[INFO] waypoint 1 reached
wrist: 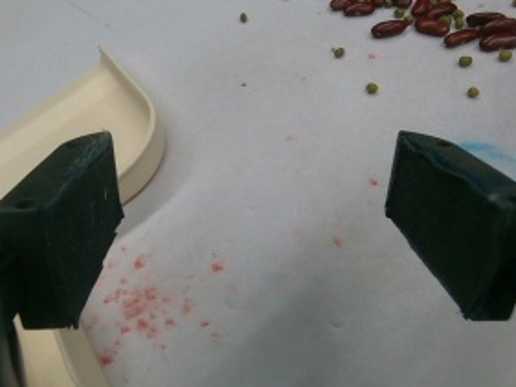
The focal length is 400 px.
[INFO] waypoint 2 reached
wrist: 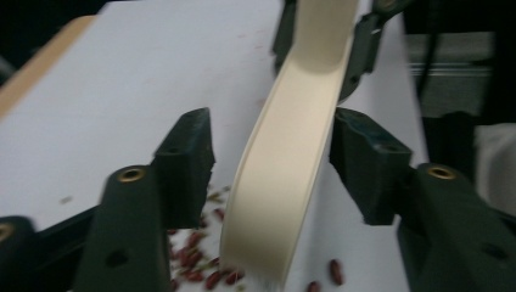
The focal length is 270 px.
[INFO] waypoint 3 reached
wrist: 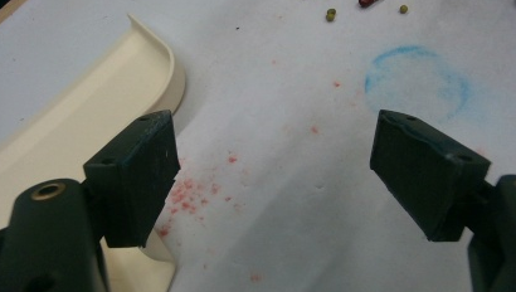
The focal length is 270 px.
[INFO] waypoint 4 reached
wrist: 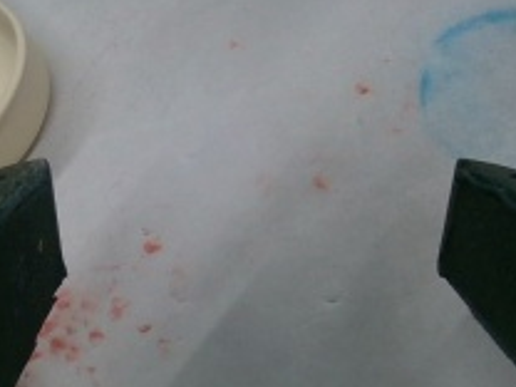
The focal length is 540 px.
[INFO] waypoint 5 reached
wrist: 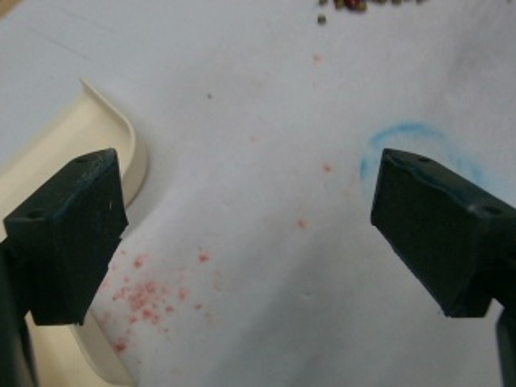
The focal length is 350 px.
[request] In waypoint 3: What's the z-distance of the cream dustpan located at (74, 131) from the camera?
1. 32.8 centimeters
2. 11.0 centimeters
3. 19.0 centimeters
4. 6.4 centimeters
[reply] 3
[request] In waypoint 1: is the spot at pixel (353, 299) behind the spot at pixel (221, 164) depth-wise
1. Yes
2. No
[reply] 2
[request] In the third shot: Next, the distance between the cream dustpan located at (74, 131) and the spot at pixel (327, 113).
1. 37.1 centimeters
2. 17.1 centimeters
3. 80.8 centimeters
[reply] 2
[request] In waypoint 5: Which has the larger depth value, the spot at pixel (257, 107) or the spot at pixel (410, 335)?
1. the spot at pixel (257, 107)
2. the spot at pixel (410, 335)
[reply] 1
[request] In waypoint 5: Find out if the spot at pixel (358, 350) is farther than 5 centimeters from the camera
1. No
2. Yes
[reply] 2
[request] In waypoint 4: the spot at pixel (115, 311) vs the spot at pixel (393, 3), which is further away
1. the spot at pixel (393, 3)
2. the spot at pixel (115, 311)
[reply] 1
